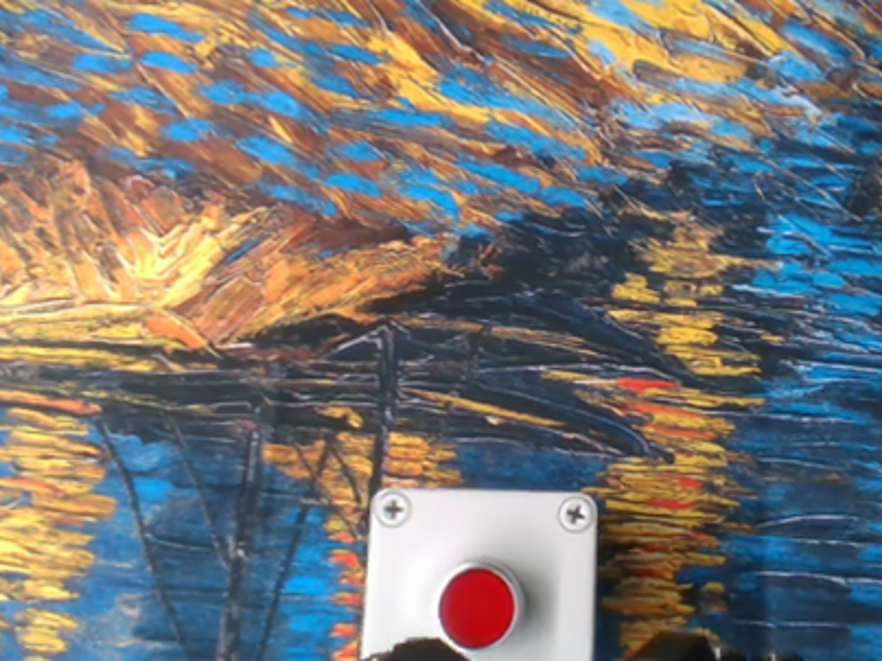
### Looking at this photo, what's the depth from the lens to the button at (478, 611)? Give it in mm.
284 mm.

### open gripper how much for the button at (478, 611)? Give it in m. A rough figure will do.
0.02 m.

